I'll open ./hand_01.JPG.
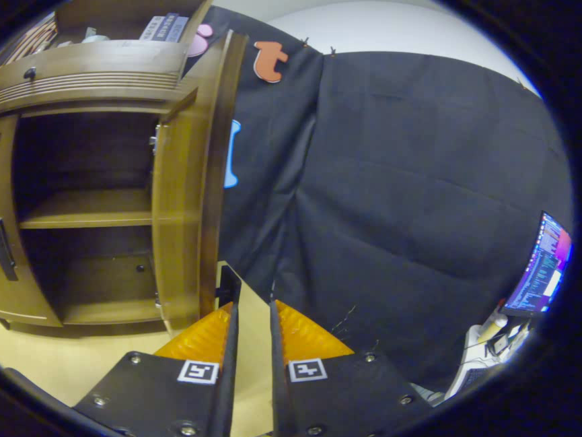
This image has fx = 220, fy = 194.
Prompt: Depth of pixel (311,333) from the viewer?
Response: Roughly 4.0 in.

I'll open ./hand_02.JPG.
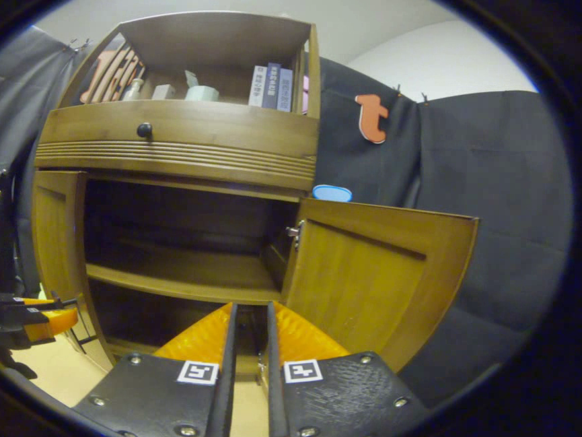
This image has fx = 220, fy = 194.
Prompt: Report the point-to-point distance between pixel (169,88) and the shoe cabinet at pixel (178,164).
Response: It's about 16.9 in.

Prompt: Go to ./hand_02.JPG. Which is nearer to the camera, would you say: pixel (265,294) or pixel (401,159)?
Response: Pixel (265,294) is nearer.

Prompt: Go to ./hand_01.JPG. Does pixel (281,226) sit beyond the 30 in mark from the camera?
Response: Yes.

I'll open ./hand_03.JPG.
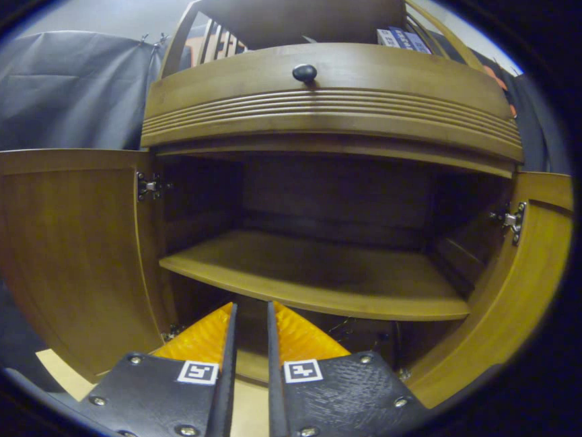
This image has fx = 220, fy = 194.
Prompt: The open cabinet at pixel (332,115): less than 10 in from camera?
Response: Yes.

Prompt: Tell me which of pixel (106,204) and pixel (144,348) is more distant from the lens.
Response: That's pixel (144,348).

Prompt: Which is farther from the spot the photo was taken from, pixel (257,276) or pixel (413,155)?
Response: I think pixel (257,276).

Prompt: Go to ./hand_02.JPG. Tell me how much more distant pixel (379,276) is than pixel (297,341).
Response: Pixel (379,276) is 3.2 in farther back.

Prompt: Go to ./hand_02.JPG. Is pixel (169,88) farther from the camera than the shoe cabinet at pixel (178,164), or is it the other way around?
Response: Pixel (169,88) is the farther one.

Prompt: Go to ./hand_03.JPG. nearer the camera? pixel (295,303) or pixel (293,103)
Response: Pixel (293,103) is nearer.

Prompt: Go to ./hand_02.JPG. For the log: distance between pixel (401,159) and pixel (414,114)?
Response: Just about 13.4 in.

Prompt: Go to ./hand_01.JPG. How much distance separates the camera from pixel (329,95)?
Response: I'd estimate 33.1 in.

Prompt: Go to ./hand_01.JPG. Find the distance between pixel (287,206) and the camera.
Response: Maybe 36.2 in.

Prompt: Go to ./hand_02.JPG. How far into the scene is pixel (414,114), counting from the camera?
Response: Roughly 34.0 in from the viewpoint.

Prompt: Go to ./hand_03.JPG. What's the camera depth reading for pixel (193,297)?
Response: The camera is 18.4 in from pixel (193,297).

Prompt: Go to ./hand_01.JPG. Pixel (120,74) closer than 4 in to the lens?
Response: No.

